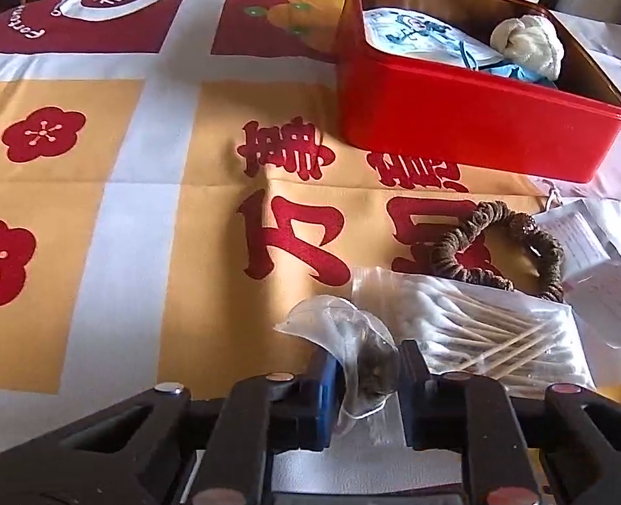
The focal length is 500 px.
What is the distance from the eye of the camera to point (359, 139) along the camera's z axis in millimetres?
289

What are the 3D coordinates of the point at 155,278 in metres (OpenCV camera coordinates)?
(-0.067, 0.011, 0.211)

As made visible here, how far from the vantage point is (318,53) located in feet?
1.20

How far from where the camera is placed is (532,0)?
1565 mm

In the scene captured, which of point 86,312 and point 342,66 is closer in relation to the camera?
point 86,312

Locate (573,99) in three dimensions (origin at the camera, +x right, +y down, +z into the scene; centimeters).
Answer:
(15.4, -9.1, 25.7)

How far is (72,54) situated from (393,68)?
24.5 cm

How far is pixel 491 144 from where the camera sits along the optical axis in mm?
284

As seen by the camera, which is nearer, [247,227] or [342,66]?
[247,227]

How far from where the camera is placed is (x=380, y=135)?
28.4 centimetres

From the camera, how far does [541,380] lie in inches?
6.94

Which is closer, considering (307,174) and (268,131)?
(307,174)

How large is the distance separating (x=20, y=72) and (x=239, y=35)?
0.17 metres

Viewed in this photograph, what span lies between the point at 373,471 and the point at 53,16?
1.413 ft

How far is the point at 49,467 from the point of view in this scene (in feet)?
0.21

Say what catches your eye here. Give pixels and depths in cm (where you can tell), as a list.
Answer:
- open red tin [473, 121]: 27.2 cm
- clear tea bag [335, 322]
- brown beaded ring [496, 248]
- cream knotted toy [529, 43]: 32.3 cm

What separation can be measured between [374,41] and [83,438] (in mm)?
294

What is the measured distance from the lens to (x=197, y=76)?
1.064ft
